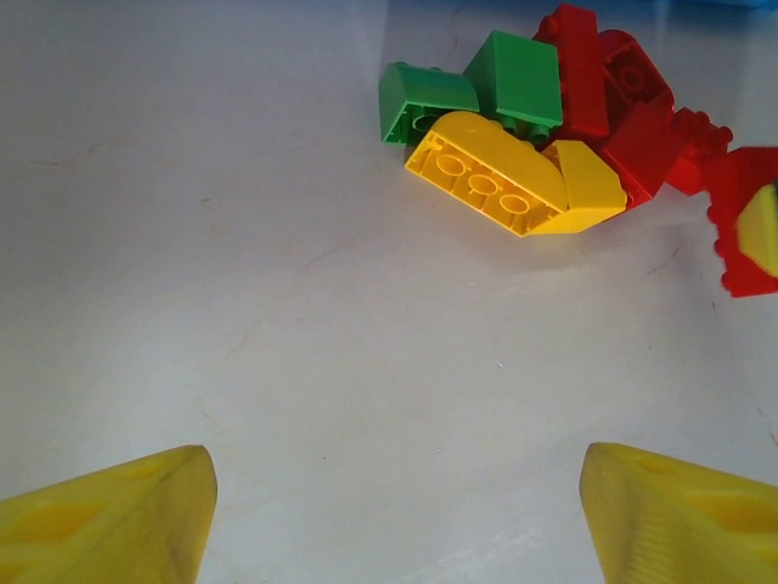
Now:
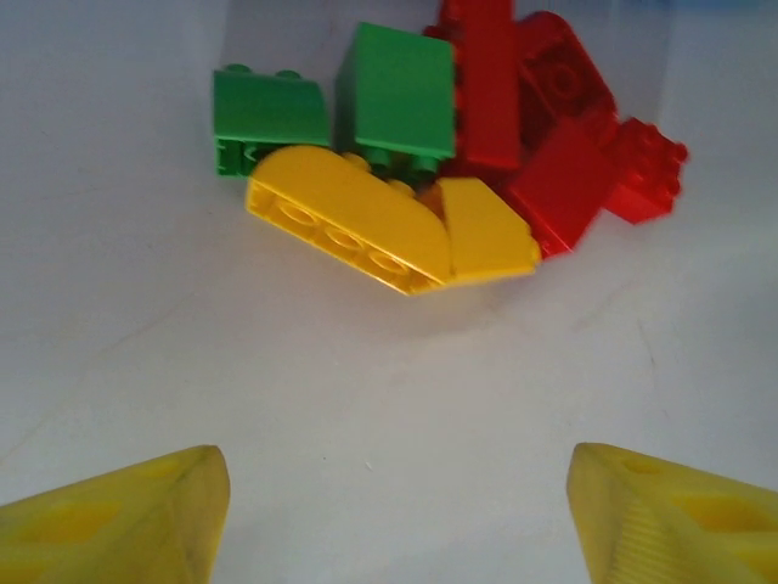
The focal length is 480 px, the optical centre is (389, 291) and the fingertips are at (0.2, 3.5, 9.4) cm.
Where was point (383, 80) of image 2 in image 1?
[513, 69]
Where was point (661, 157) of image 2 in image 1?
[712, 137]
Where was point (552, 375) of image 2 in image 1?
[634, 308]
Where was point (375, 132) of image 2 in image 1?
[509, 104]
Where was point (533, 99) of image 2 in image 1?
[611, 90]
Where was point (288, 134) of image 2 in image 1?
[453, 103]
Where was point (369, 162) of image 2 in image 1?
[504, 126]
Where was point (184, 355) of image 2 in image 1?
[365, 269]
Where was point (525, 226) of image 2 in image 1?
[618, 178]
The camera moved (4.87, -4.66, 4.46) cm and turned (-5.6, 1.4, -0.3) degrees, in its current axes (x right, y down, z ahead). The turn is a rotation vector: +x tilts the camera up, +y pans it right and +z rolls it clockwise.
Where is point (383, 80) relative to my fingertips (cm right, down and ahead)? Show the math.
In image 1: (513, 69)
Lens distortion: small
With the camera's turn undone = (513, 69) rotated by (5.6, -1.4, 0.3) degrees = (508, 11)
Parallax in x = 508 - 383 = 125 px
Pixels from centre = 508 - 389 = 119 px
Depth = (focal length * move right - pixels from centre * move ahead) / parallax = (480 * 4.87 - 119 * 4.46) / 125 = (2337.6 - 530.74) / 125 = 1806.86 / 125 = 14.5 cm
Right of the camera = (x - centre x) * depth / focal length = (383 - 389) * 14.5 / 480 = -0.2 cm
Down from the camera = (y - centre y) * depth / focal length = (80 - 291) * 14.5 / 480 = -6.4 cm
Offset = (right, down, depth) - fingertips = (-0.2, -6.4, 14.5) - (0.2, 3.5, 9.4) = (-0.4, -9.9, 5.1) cm
Would the fingertips close on that exact spot? no
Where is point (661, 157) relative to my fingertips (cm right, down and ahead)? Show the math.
In image 1: (712, 137)
Lens distortion: small
With the camera's turn undone = (712, 137) rotated by (5.6, -1.4, 0.3) degrees = (708, 88)
Parallax in y = 88 - 157 = -69 px
Pixels from centre = 88 - 291 = -203 px
Depth = (focal length * move down - pixels from centre * move ahead) / parallax = (480 * (-4.66) - (-203) * 4.46) / (-69) = (-2236.8 - (-905.38)) / (-69) = -1331.42 / (-69) = 19.3 cm
Right of the camera = (x - centre x) * depth / focal length = (661 - 389) * 19.3 / 480 = 10.9 cm
Down from the camera = (y - centre y) * depth / focal length = (157 - 291) * 19.3 / 480 = -5.4 cm
Offset = (right, down, depth) - fingertips = (10.9, -5.4, 19.3) - (0.2, 3.5, 9.4) = (10.7, -8.9, 9.9) cm
Would the fingertips close on that exact spot? no
